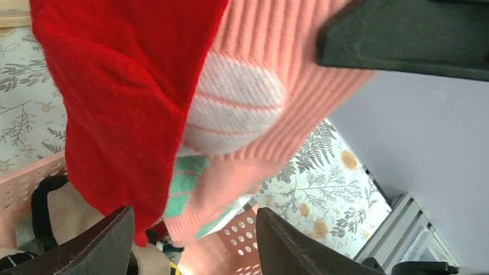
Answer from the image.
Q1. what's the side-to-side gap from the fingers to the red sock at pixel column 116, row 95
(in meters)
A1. Left by 0.029 meters

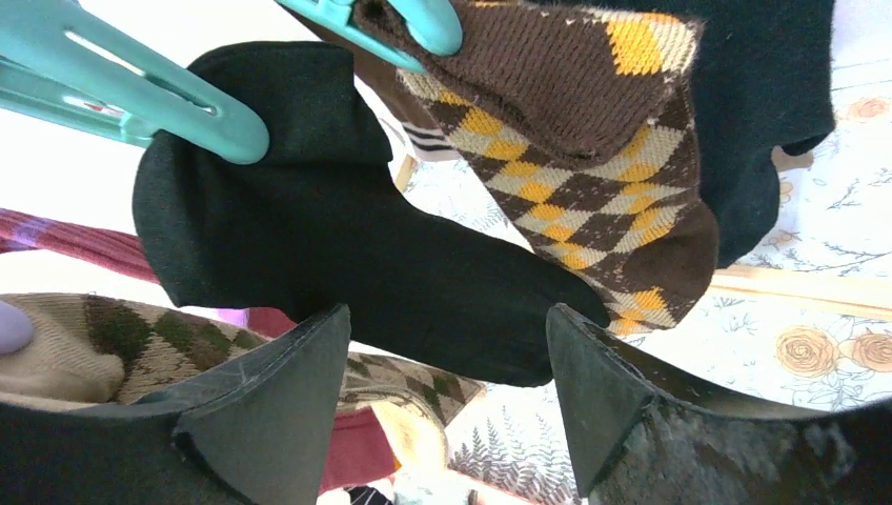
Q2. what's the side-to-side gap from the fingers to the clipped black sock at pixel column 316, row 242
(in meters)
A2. Left by 0.039 meters

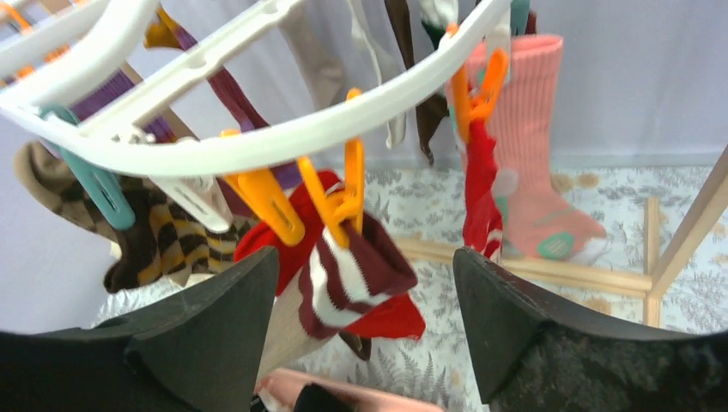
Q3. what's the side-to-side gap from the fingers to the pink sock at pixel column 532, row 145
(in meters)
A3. Right by 0.145 meters

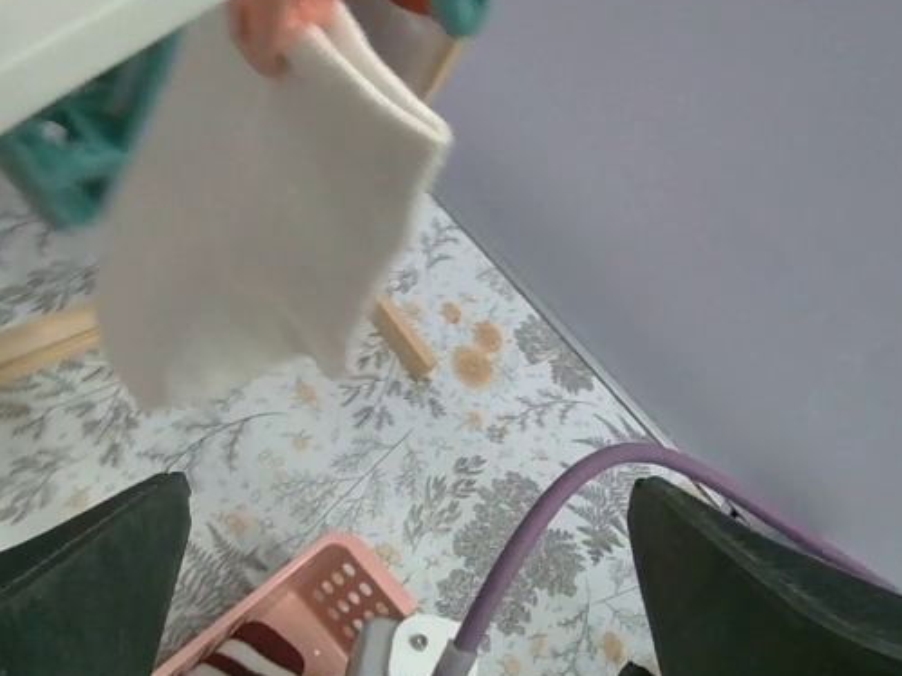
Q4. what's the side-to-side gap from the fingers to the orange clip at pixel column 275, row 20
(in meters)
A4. Left by 0.028 meters

